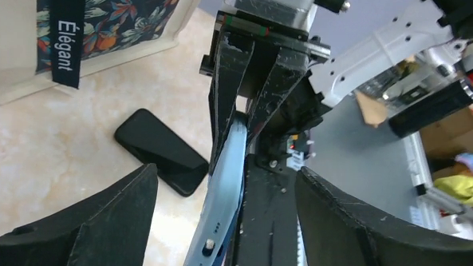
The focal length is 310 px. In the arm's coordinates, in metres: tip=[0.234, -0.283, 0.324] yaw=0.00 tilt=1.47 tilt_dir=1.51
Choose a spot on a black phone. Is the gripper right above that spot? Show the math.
Black phone: at (146, 137)
Where the gripper would land: (216, 180)
Gap right in the picture ≈ 0.018 m (as if seen from straight overhead; perspective puts the point's pixel left of the landing spot)
Gap up in the picture ≈ 0.196 m
Picture right, in the arm's axes = (cos(yaw), sin(yaw)) = (cos(0.00), sin(0.00)) = (1.000, 0.000)
Picture up, in the arm's axes = (-sin(yaw), cos(yaw)) = (0.000, 1.000)
Move = gap right * picture right + gap up * picture up = 0.018 * (1.000, 0.000) + 0.196 * (0.000, 1.000) = (0.018, 0.196) m
Goal = tip + move = (0.234, -0.283) + (0.018, 0.196) = (0.252, -0.087) m
Distance to move = sqrt(0.018^2 + 0.196^2) = 0.197 m
Lined up (within 0.02 m)? 0.197 >= 0.02, so no
